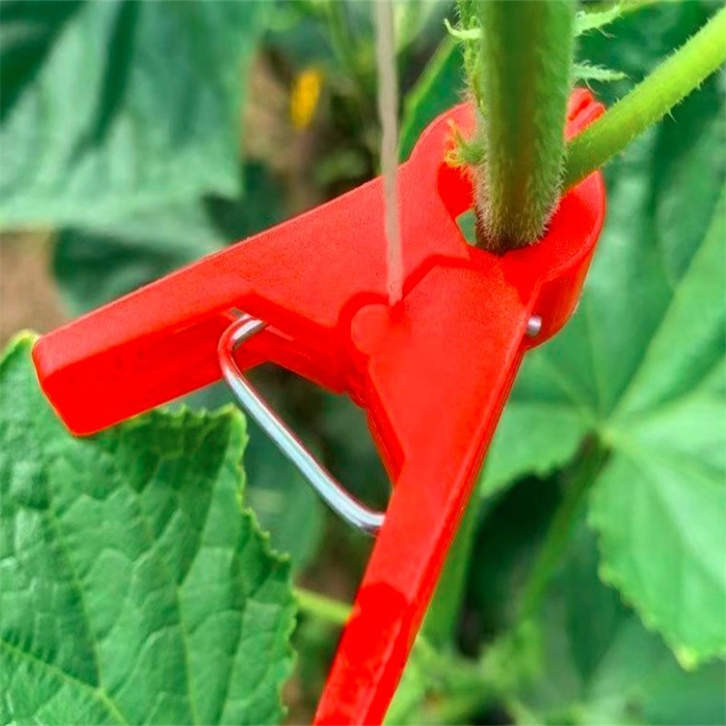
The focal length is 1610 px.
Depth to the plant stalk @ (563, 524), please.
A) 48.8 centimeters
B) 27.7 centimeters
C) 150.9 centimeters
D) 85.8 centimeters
B) 27.7 centimeters
